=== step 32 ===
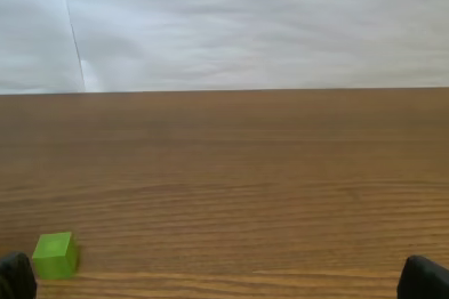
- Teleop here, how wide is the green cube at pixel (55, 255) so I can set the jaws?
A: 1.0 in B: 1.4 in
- B: 1.4 in
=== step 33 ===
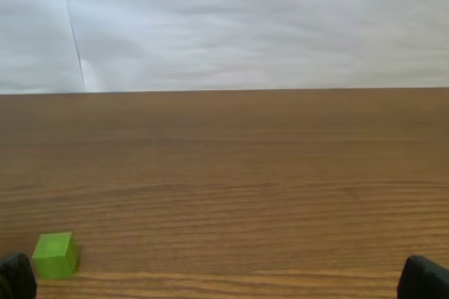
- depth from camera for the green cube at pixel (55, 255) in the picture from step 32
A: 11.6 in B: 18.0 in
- A: 11.6 in
